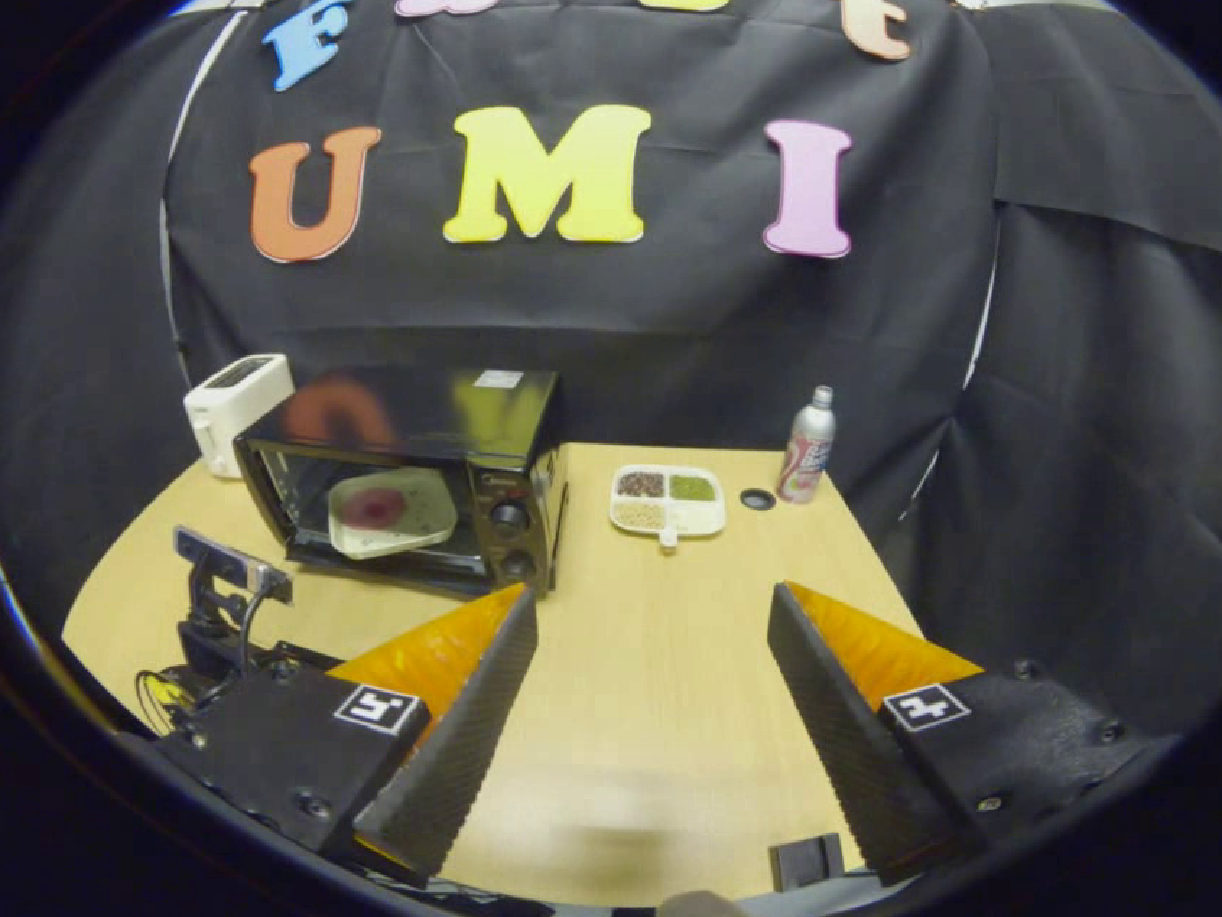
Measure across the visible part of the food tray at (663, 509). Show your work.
Physical size ≈ 15.7 cm
Opposite edges: (609, 502), (723, 510)
Apparent size = √((723 − 609)² + (510 − 502)²) = 114 px
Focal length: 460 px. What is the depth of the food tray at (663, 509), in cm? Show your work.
Depth = focal length × physical size ÷ apparent size = 460 × 15.7 ÷ 114 = 63.4 cm
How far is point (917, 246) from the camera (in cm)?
70.7
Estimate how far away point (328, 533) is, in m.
0.44
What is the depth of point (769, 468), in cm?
75.6
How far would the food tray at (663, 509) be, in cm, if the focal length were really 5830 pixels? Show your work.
Depth = focal length × physical size ÷ apparent size = 5830 × 15.7 ÷ 114 = 802.9 cm
